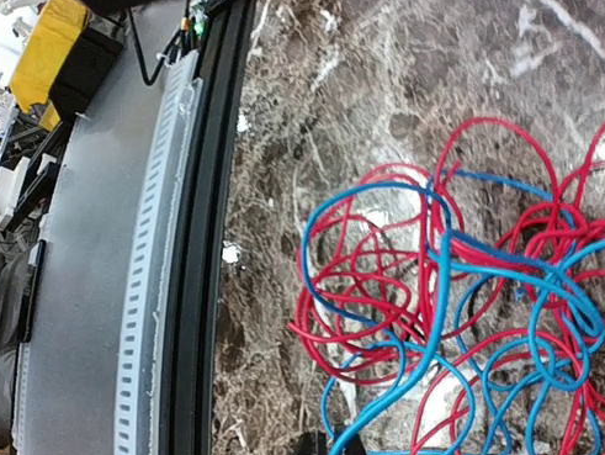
In this image, which is closer: the surface at (256, 299) or the surface at (24, 62)?

surface at (256, 299)

Where along the depth axis is the surface at (507, 21), counting from the camera, in meters? A rough figure will do. Number only.

0.17

Taking the surface at (263, 159) as the closer one, how much farther is the surface at (51, 233), in meters? A rough figure will do. Number only.

0.31

How far back from the lens is the surface at (70, 371), in meters? A rough figure will do. Number only.

0.38

i need the depth for the surface at (189, 178)
Give it in meters. A rough figure will do. Number only.

0.32

